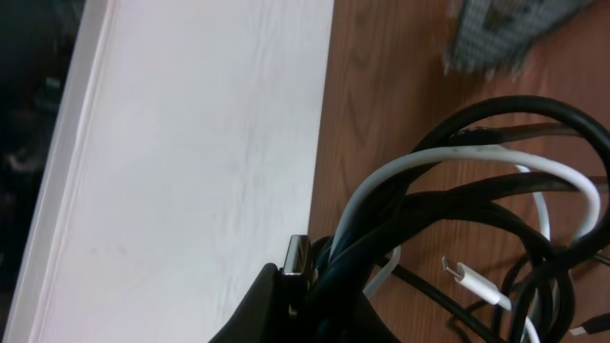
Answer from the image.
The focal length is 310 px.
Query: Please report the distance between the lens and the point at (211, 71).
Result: 45.3 centimeters
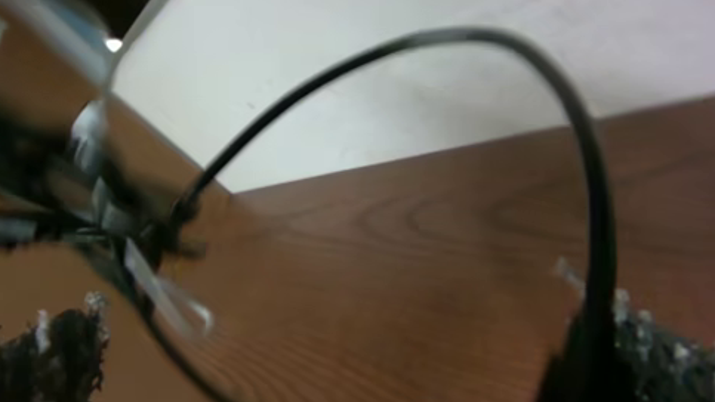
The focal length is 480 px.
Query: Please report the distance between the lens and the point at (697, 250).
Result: 32.7 centimeters
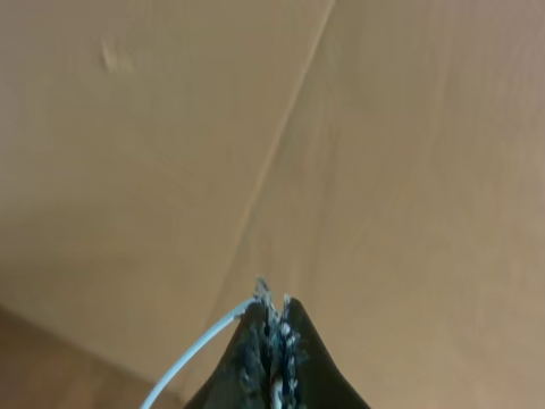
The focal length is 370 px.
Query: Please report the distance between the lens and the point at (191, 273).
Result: 30.9 centimeters
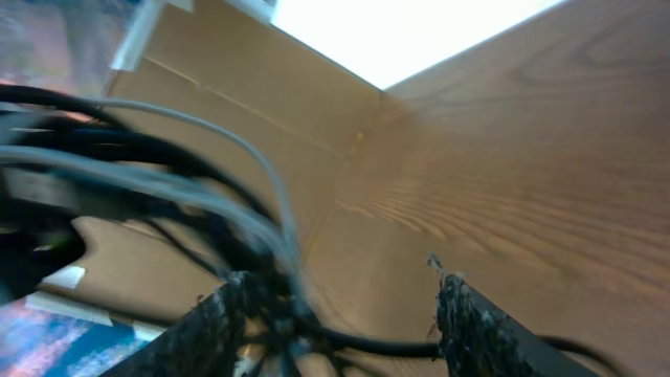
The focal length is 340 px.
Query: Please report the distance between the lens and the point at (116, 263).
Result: 79.9 centimeters
